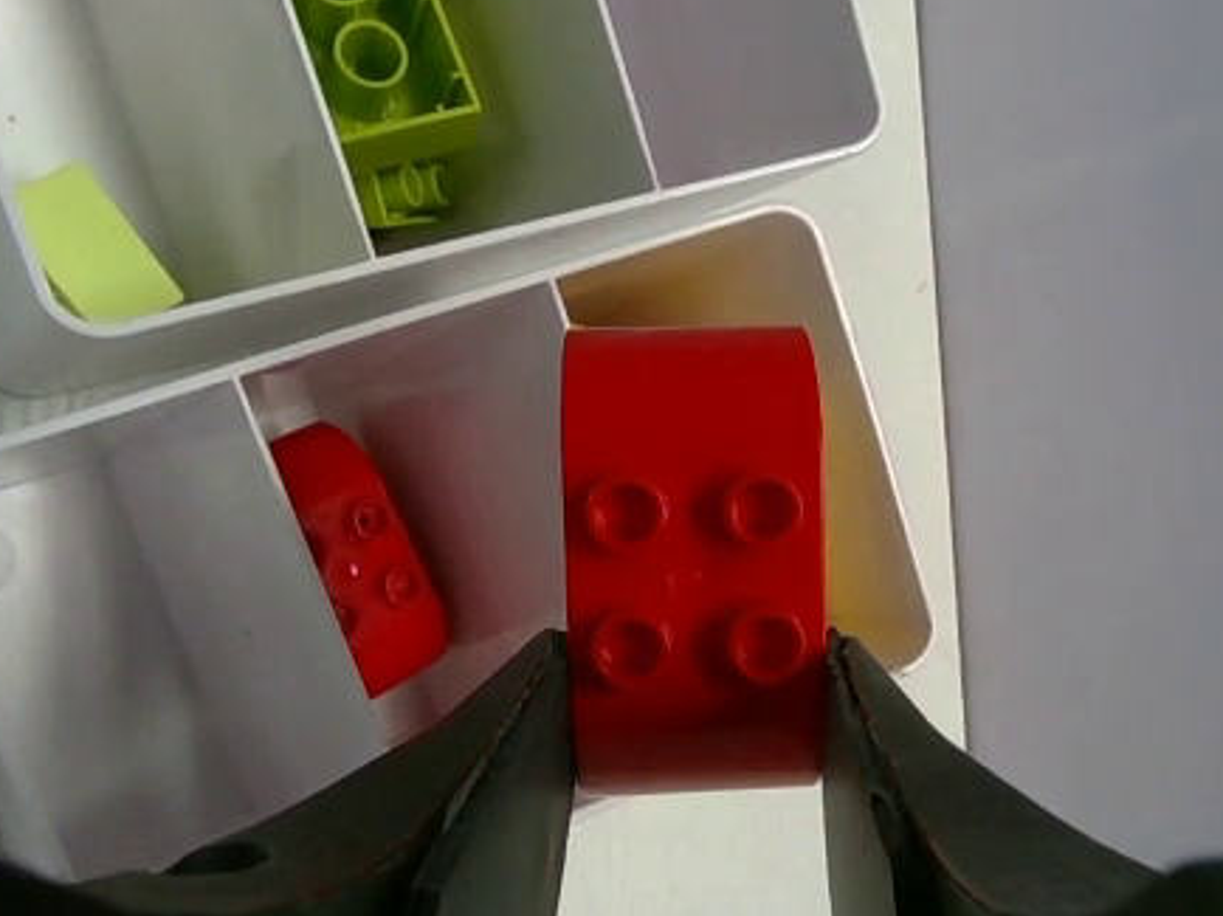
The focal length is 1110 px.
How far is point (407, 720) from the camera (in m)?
0.279
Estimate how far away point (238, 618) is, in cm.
21.6
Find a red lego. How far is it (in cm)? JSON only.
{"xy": [694, 426], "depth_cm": 13.4}
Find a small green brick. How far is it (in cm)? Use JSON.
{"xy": [105, 271], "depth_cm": 21.6}
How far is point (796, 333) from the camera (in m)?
0.142
